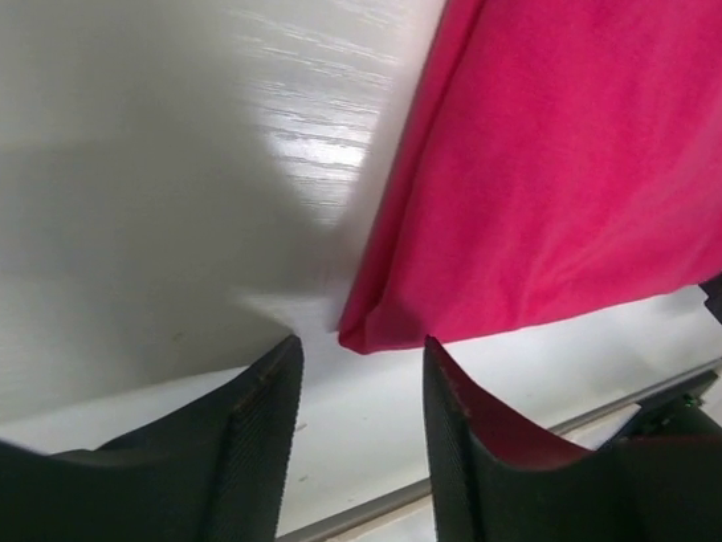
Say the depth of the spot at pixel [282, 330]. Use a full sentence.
The camera sees the spot at pixel [282, 330] at a depth of 14.4 cm.
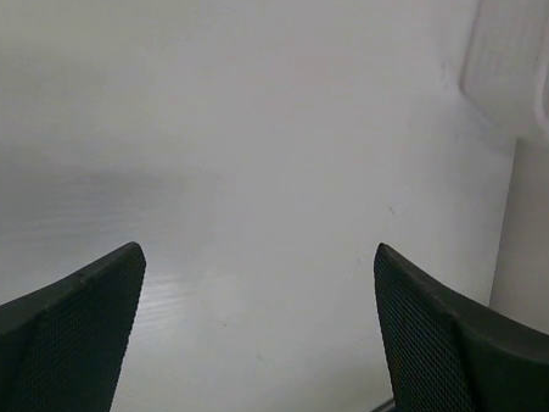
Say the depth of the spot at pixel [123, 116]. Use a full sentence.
The camera sees the spot at pixel [123, 116] at a depth of 27.7 cm.
